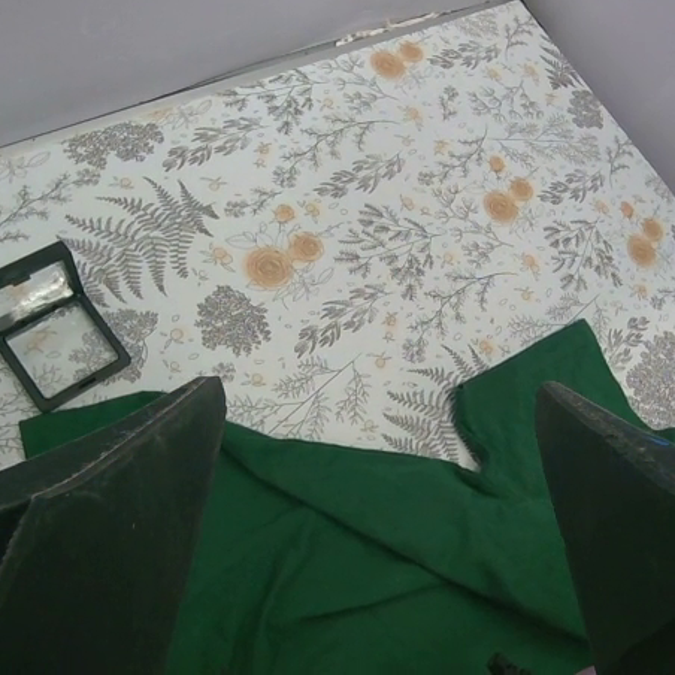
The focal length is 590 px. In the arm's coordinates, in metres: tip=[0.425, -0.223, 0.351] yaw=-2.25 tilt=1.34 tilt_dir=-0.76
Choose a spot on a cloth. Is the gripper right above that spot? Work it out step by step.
Cloth: pixel (345, 559)
Going straight down, the gripper lands at: (233, 525)
Error right in the image ≈ 0.085 m
Error up in the image ≈ -0.020 m
Image right, in the arm's axes = (cos(yaw), sin(yaw)) = (cos(-2.25), sin(-2.25)) = (-0.628, -0.778)
Image up, in the arm's axes = (-sin(yaw), cos(yaw)) = (0.778, -0.628)
Move = error right × image right + error up × image up = 0.085 × (-0.628, -0.778) + (-0.020) × (0.778, -0.628) = (-0.069, -0.054) m
New position = tip + move = (0.425, -0.223) + (-0.069, -0.054) = (0.356, -0.277) m
Distance to move = √((-0.069)² + (-0.054)²) = 0.088 m
Lined up (within 0.02 m)? 0.088 ≥ 0.02, so no
